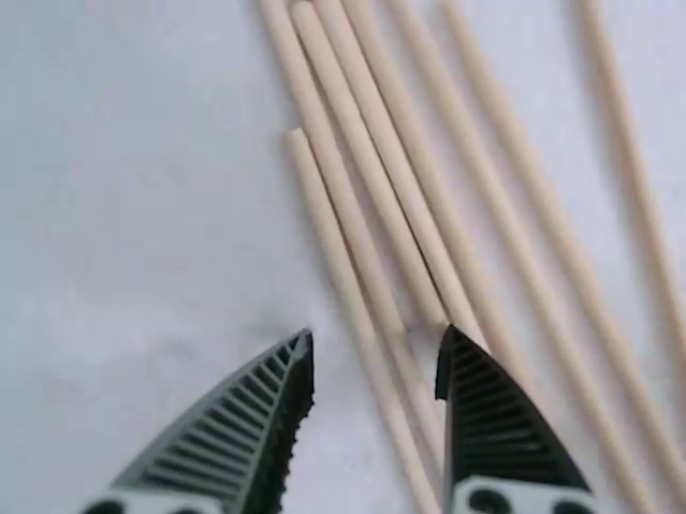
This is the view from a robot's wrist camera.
(1) What's the depth of the chopsticks located at (364, 160) in this frame (centimetres)?
Solution: Depth: 13.5cm.
(2) Estimate, in the real 3D scene, the distance from the chopsticks located at (364, 160) to point (170, 116). Answer in centimetres.
Solution: 5.3cm or so.
(3) the camera and point (534, 376) less than 30cm apart? Yes or no?
Solution: Yes.
(4) need distance point (399, 241) to point (534, 376)
Answer in centimetres.
Solution: Looks like 6.2cm.
(5) Give the depth of point (219, 245) relative to the camera. Answer in centimetres.
Solution: Around 13.9cm.
(6) From where the camera sits, does point (170, 116) lie nearer than point (335, 467)? Yes or no?
Solution: Yes.
